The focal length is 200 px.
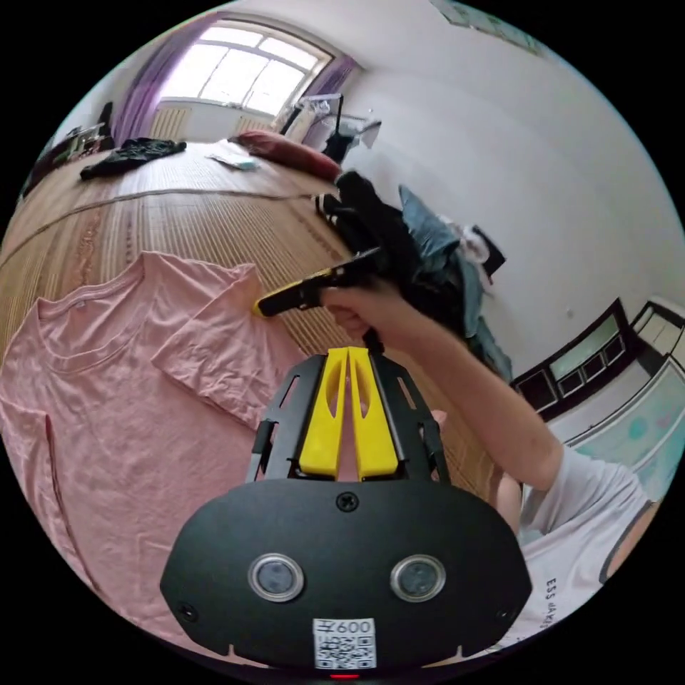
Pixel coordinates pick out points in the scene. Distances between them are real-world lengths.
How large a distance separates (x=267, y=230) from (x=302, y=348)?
0.372 m

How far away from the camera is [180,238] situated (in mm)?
298

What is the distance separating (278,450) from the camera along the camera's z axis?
6.6 cm

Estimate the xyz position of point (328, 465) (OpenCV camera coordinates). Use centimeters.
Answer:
(-0.6, 4.0, 6.3)

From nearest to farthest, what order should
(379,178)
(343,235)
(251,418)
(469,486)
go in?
(251,418), (469,486), (343,235), (379,178)

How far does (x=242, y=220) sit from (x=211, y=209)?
3.94 inches

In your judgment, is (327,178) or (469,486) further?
(327,178)

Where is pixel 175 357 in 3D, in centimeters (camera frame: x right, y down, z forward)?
(-21.8, 0.9, 20.2)

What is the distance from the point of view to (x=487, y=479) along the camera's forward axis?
16.68 inches

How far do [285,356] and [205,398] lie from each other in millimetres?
133

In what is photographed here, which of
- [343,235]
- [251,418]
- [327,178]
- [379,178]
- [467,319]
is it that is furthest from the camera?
[379,178]

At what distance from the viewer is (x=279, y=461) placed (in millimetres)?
62

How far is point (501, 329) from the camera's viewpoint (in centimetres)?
245.2

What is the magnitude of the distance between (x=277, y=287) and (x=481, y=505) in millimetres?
425

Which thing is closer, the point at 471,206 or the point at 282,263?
the point at 282,263

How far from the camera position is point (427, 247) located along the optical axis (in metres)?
0.567

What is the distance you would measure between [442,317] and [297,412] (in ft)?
2.515

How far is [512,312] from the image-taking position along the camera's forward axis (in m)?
2.303

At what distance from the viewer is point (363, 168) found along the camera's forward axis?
8.194 ft

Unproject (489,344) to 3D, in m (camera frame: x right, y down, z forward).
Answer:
(0.776, -0.032, 0.924)

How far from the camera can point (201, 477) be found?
155 mm

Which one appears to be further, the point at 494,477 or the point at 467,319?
the point at 467,319

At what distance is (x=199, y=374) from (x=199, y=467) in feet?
0.369
